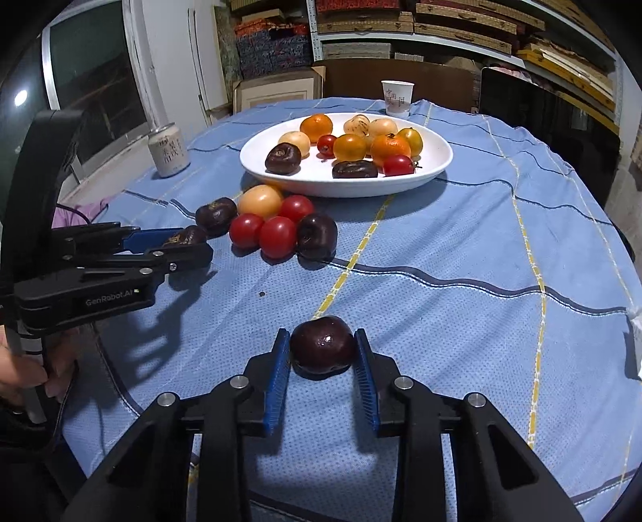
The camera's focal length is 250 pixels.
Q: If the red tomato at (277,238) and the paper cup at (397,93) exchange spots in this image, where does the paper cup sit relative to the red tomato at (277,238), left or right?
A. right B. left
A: B. left
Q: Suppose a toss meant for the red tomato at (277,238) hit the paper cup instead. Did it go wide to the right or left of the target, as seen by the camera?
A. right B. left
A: A. right
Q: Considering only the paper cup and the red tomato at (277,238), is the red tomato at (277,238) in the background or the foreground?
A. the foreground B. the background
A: A. the foreground
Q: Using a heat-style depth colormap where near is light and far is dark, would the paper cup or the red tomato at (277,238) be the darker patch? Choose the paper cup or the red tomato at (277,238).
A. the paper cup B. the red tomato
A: A. the paper cup
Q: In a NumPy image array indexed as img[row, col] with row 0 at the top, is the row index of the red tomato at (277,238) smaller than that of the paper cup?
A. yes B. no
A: B. no
